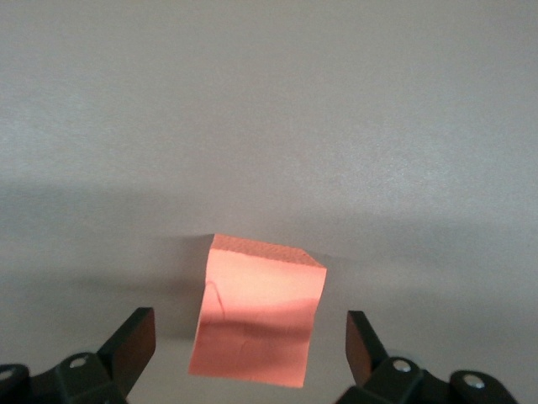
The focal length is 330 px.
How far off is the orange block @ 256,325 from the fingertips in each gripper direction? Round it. Right 0 centimeters; up 1 centimeter; back 1 centimeter.
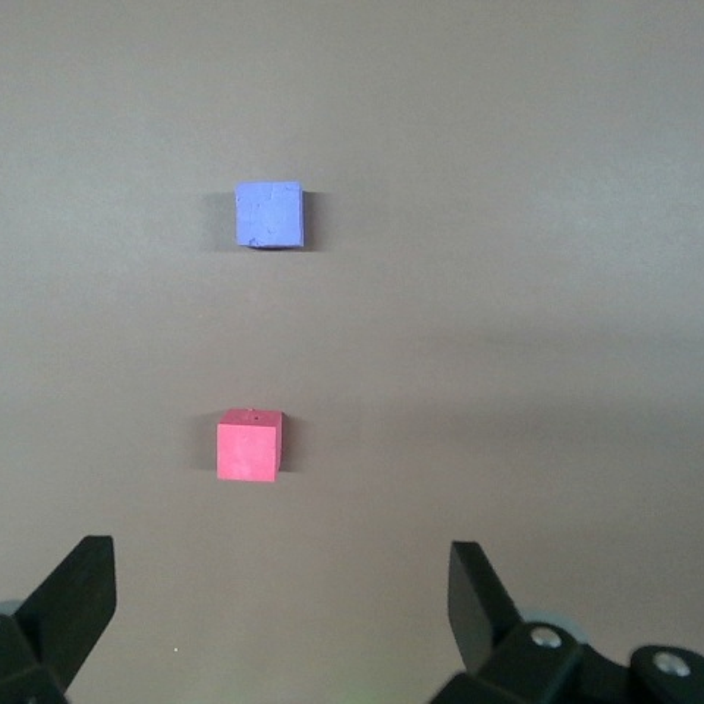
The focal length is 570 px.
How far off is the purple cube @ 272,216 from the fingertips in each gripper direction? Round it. Left 3 centimeters; up 16 centimeters; forward 39 centimeters.
